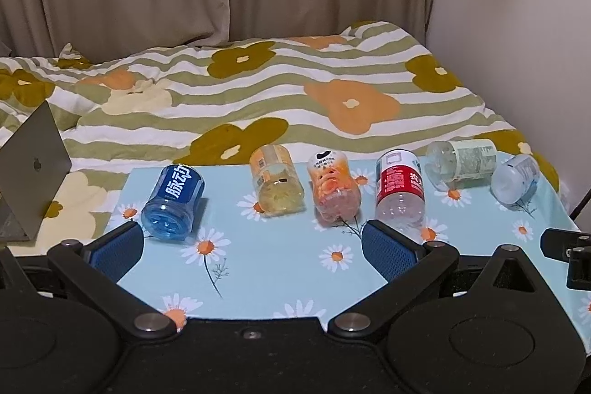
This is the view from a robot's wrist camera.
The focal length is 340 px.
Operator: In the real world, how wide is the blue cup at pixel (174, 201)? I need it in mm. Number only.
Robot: 61
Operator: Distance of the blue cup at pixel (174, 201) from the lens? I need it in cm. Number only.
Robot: 39.9
